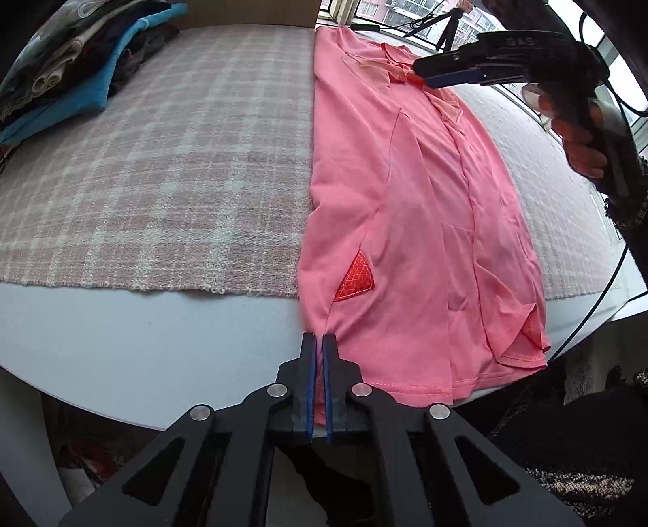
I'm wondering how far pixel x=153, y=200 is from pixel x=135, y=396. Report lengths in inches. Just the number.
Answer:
5
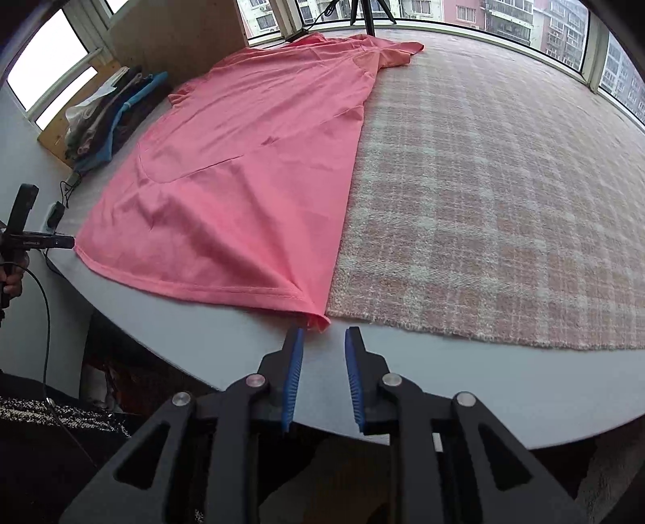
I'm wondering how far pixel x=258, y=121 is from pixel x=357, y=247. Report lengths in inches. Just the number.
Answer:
8
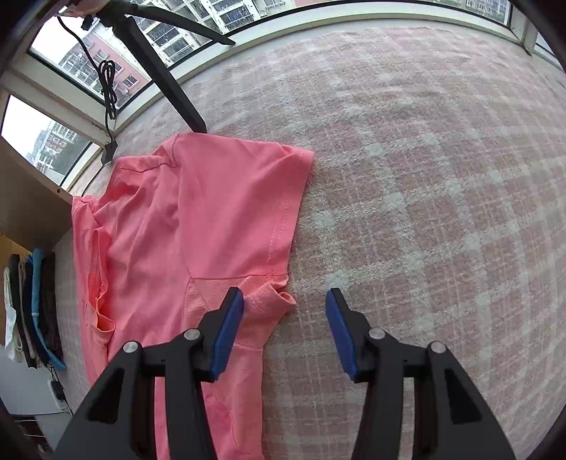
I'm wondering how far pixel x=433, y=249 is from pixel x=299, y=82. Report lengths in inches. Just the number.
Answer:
7
